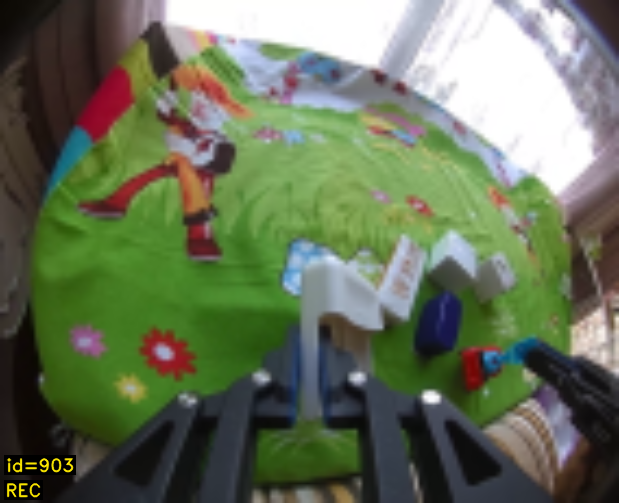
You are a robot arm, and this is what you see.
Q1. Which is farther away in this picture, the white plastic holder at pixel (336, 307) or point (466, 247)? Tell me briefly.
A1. Point (466, 247), it's more distant.

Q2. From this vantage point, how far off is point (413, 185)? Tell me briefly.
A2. The camera is 29.5 centimetres from point (413, 185).

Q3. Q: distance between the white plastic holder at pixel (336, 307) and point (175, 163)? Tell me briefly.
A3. approx 19.0 centimetres

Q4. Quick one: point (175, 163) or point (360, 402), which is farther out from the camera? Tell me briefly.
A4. Probably point (175, 163).

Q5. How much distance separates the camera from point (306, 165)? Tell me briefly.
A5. I'd estimate 24.9 centimetres.

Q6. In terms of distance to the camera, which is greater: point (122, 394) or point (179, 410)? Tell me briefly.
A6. It's point (122, 394).

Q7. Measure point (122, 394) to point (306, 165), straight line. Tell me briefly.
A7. 25.5 centimetres

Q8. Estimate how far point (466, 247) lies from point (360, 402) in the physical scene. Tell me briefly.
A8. That's roughly 20.4 centimetres.

